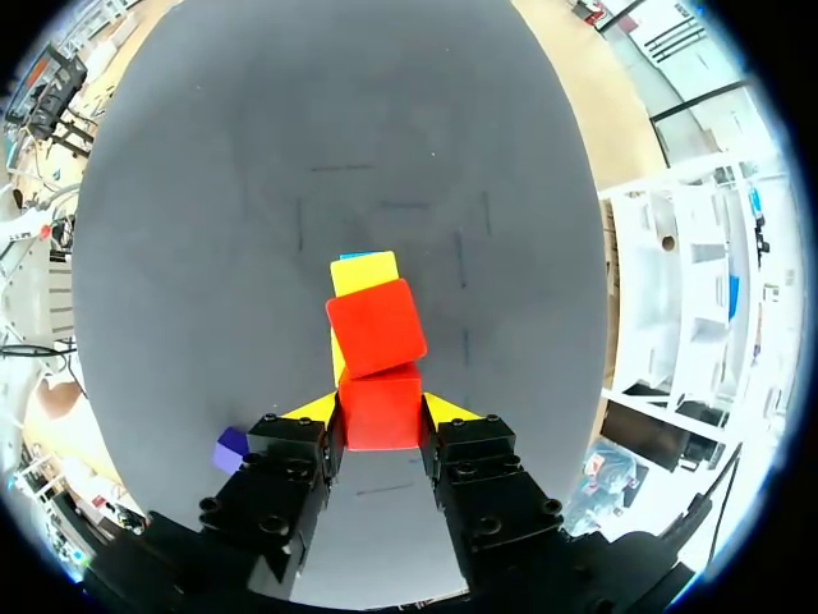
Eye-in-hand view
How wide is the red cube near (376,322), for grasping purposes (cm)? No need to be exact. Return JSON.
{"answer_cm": 3}

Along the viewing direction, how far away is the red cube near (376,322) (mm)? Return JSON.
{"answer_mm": 94}

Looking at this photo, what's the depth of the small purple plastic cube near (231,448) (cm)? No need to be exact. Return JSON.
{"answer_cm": 17}

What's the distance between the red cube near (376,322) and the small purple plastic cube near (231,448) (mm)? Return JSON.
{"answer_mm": 184}

